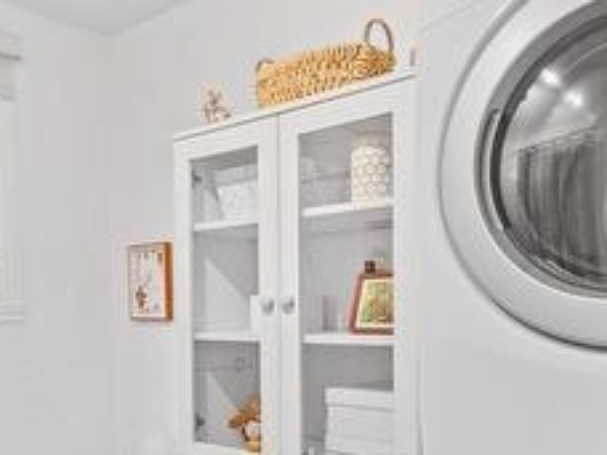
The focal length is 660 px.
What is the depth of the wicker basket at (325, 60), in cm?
147.4
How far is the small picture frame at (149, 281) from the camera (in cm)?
231.9
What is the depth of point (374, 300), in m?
1.42
